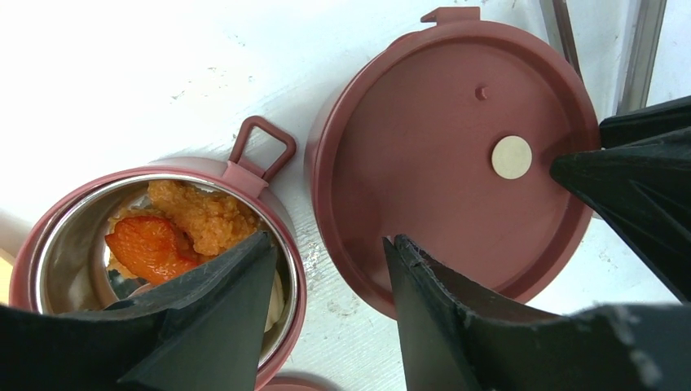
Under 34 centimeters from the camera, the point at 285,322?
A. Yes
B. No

A.

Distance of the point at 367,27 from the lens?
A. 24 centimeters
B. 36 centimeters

A.

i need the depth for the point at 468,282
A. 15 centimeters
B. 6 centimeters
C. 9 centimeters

C.

